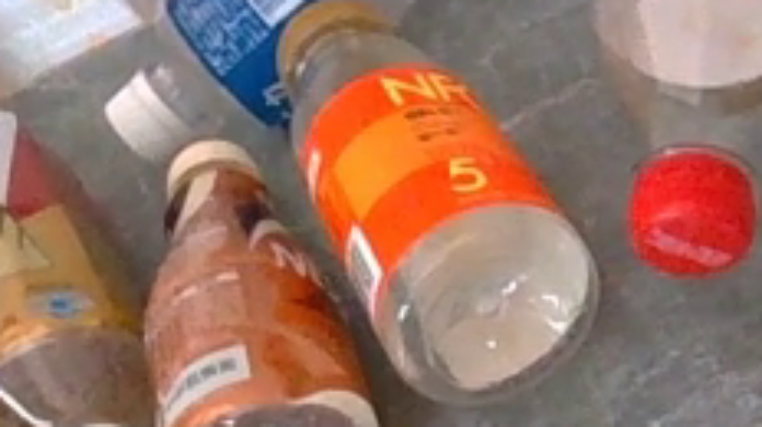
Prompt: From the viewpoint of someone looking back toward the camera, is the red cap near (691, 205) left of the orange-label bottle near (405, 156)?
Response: yes

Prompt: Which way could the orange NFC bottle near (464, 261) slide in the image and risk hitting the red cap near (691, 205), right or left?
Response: right

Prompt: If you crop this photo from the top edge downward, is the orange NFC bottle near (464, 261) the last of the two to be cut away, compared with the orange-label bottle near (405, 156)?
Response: yes

